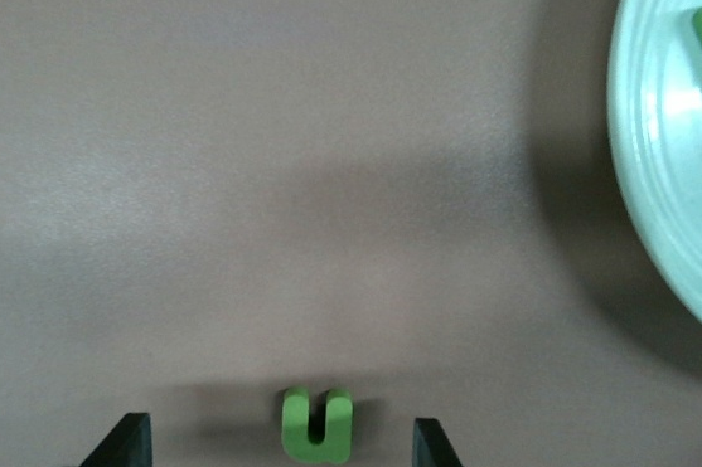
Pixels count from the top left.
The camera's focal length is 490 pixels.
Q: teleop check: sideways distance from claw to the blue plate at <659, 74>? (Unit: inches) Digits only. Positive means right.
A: 4.5
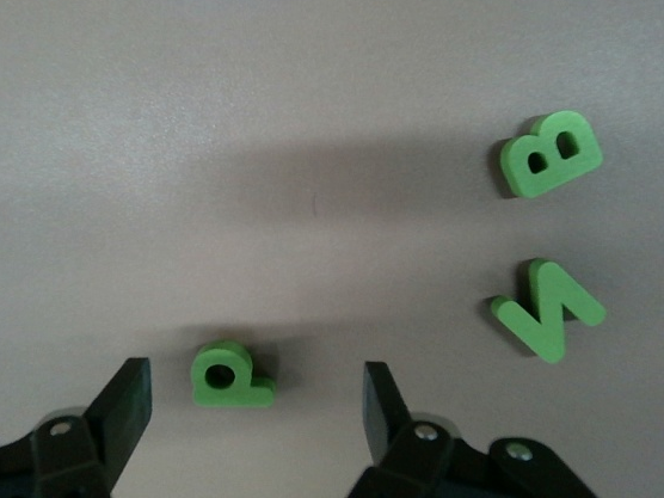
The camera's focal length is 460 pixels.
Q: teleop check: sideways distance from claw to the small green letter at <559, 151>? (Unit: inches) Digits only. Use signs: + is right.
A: 4.5
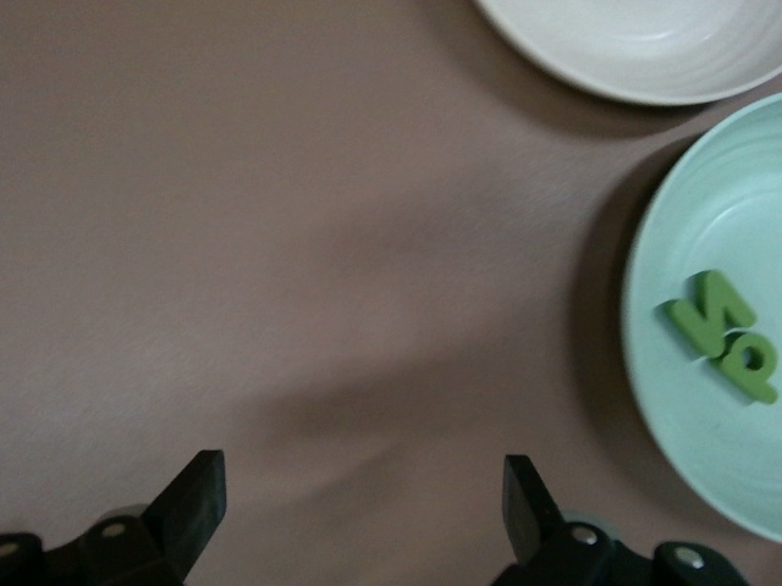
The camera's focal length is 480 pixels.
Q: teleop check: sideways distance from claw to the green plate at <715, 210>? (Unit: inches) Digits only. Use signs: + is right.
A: 6.3
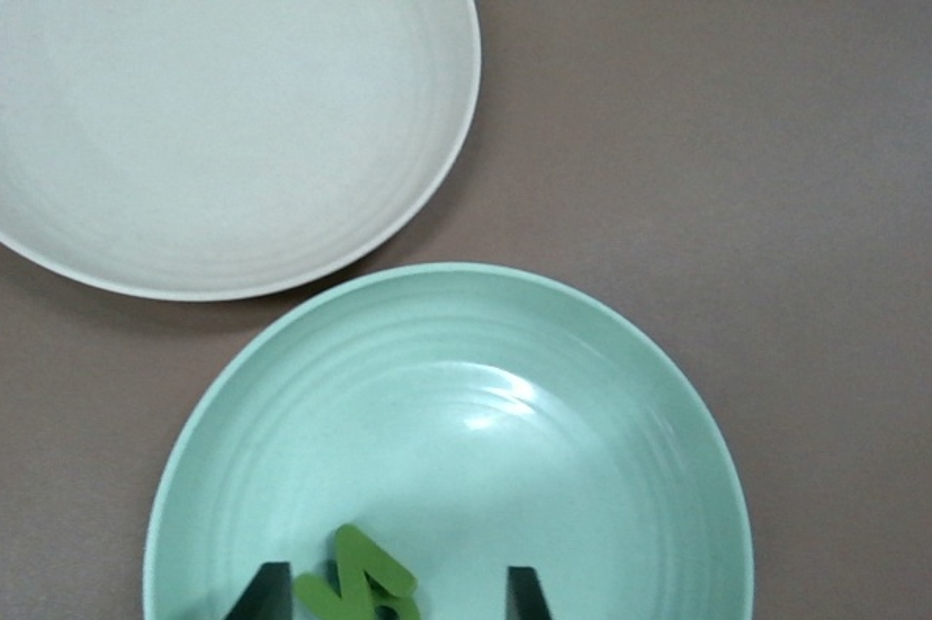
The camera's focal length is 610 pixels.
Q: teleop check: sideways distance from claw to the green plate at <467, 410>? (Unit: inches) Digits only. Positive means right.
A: 0.9
